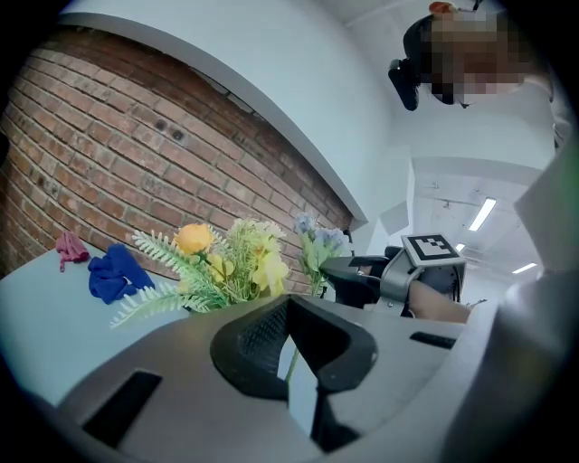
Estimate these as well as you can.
Depth of the point at (324, 207) from the viewer? Answer in cm.
Answer: 76.1
Let me know the depth of the point at (219, 115). Answer in cm.
Answer: 36.7
what depth is the point at (187, 202) at
Answer in cm.
Answer: 37.5
